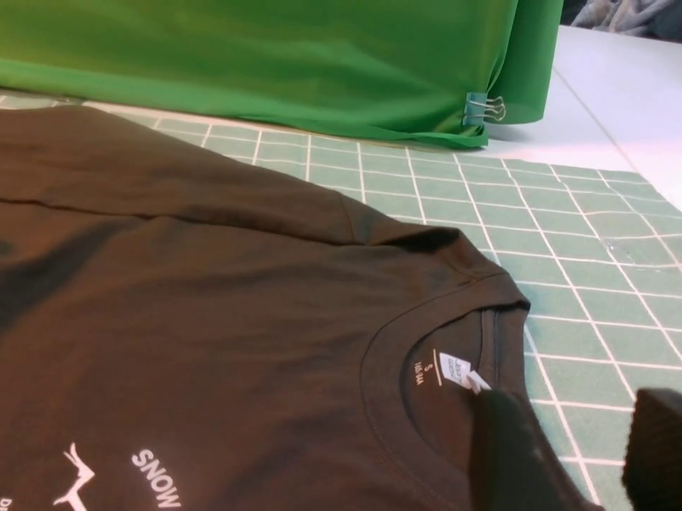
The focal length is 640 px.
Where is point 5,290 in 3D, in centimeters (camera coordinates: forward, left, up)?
(37.7, 19.5, -2.0)

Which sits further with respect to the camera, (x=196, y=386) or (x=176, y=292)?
(x=176, y=292)

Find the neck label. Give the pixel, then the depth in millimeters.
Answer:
(455, 368), 368 millimeters

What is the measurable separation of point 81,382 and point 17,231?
0.157 meters

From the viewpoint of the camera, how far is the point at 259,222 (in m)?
0.482

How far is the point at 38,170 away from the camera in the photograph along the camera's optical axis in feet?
1.662

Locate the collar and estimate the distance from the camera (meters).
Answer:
(412, 326), 0.402 meters

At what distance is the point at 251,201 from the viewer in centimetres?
50.3

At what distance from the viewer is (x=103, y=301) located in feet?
1.264

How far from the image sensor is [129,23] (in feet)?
2.119

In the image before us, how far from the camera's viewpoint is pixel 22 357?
0.338m

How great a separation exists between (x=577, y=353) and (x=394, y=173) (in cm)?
26.6

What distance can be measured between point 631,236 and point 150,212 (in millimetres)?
401

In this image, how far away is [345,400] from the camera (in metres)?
0.341

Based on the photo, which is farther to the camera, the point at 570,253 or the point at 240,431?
the point at 570,253

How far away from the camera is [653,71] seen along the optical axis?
1.117m

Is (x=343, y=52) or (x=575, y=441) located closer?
(x=575, y=441)

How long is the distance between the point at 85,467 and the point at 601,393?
0.283 metres

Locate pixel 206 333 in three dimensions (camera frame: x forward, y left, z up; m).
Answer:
(0.374, 0.078, -0.045)
